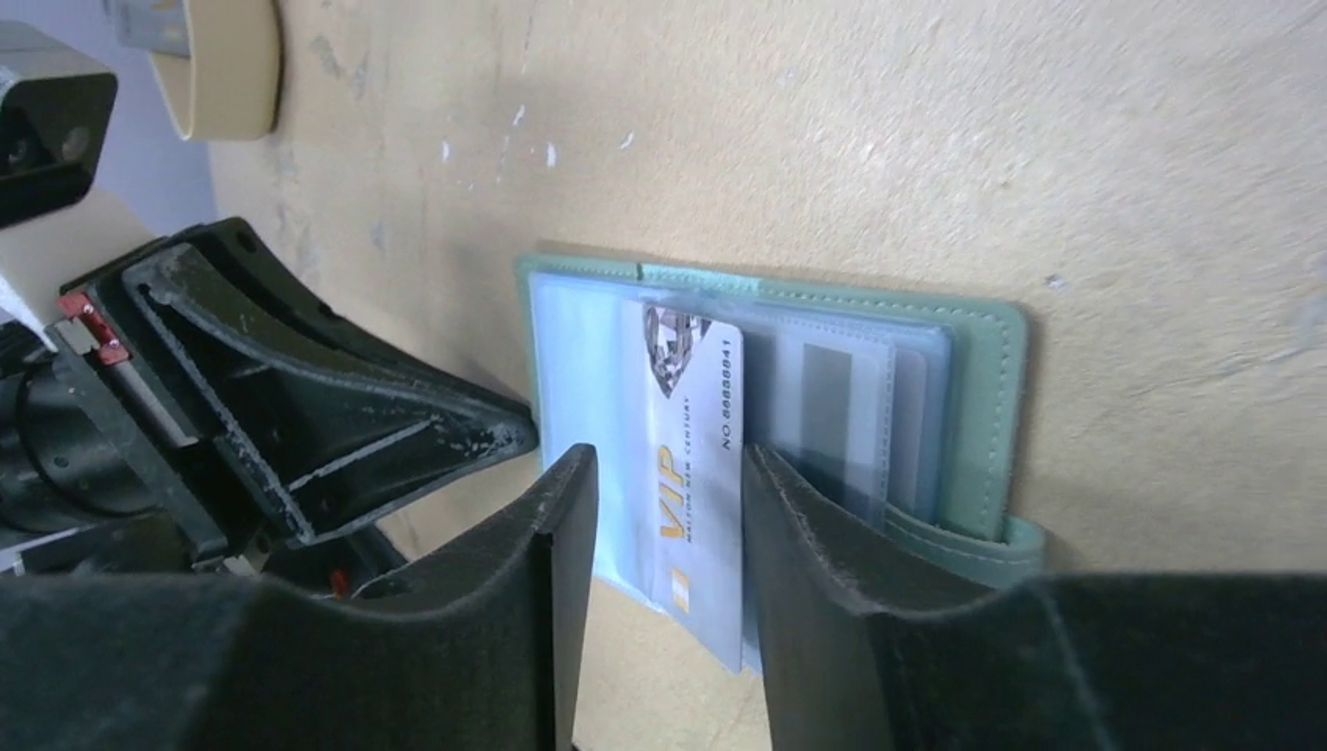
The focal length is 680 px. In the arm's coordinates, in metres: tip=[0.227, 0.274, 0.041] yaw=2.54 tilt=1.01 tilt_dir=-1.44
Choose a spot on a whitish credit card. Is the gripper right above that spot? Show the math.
Whitish credit card: pixel (689, 351)
Spot straight below the gripper: (715, 442)
Gap right in the picture ≈ -0.008 m
Gap up in the picture ≈ 0.021 m
Picture right, in the arm's axes = (cos(yaw), sin(yaw)) = (cos(2.54), sin(2.54)) = (-0.824, 0.566)
Picture up, in the arm's axes = (-sin(yaw), cos(yaw)) = (-0.566, -0.824)
Move = gap right * picture right + gap up * picture up = -0.008 * (-0.824, 0.566) + 0.021 * (-0.566, -0.824) = (-0.005, -0.022) m
New position = tip + move = (0.227, 0.274) + (-0.005, -0.022) = (0.222, 0.252) m
Distance to move = sqrt((-0.005)^2 + (-0.022)^2) = 0.023 m
Lined up (within 0.02 m)? 0.023 >= 0.02, so no
